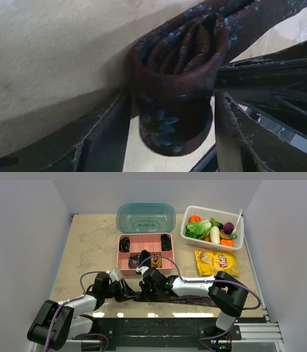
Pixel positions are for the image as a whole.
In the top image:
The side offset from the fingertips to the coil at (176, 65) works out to 0.3 cm right.
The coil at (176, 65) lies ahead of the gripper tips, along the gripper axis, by 0.8 cm.
